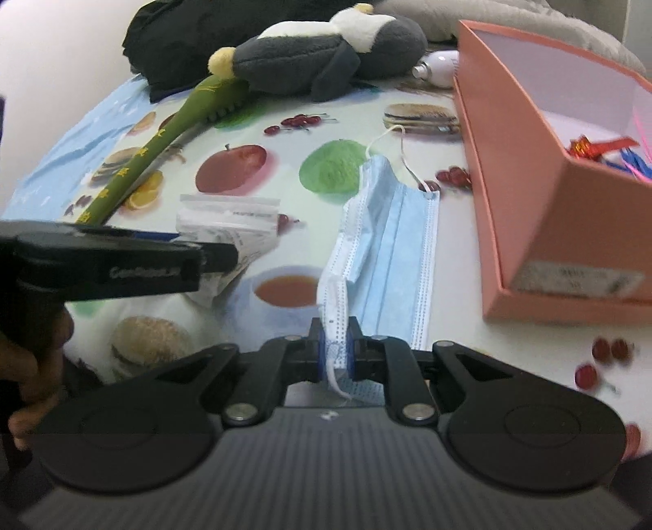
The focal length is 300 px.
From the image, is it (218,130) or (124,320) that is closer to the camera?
(124,320)

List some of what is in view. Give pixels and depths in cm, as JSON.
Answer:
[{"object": "orange box", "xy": [529, 162], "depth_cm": 12.0}, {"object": "packet", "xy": [228, 224], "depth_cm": 21.0}, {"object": "blue face mask", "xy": [390, 244], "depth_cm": 21.4}]

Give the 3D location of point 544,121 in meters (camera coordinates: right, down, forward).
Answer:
(0.093, -0.057, 0.099)

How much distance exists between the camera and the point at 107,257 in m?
0.088

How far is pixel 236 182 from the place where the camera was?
0.971 feet

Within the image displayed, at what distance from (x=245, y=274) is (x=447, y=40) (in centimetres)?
64.8

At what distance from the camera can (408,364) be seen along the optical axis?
0.080 m

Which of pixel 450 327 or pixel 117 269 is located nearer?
pixel 117 269

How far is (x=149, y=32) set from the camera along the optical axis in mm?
451

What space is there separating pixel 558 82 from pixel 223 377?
0.493 meters

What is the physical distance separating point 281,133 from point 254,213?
170mm

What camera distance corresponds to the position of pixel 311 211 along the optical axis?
252mm

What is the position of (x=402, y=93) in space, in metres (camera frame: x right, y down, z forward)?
(0.101, -0.226, 0.383)

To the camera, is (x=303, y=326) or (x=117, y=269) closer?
(x=117, y=269)

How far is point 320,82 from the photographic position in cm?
36.5

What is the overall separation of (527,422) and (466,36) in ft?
1.173

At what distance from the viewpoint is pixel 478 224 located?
0.715ft

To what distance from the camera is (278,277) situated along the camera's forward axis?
21.3cm
